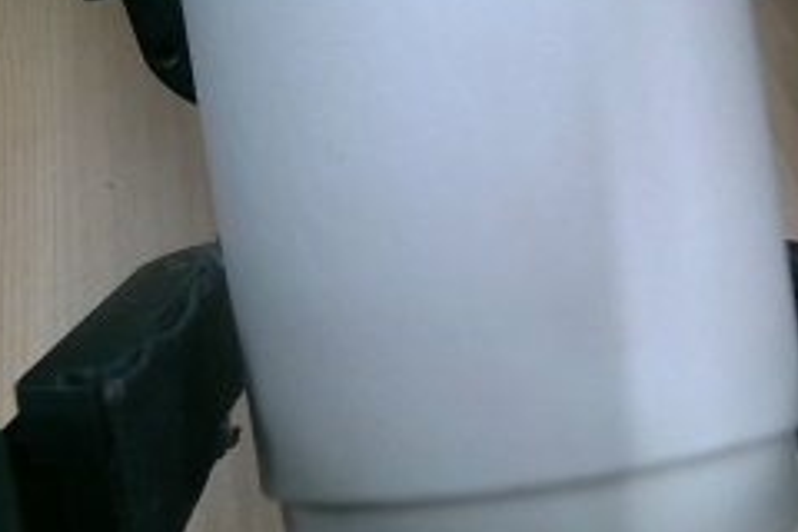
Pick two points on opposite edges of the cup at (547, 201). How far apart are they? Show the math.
Actual span ≈ 5.9 cm
Endpoints: (224, 250), (773, 167)
Span in pixels = √((773 − 224)² + (250 − 167)²) = 555 px
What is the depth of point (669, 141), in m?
0.069
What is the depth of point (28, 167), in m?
0.193
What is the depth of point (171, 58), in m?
0.104
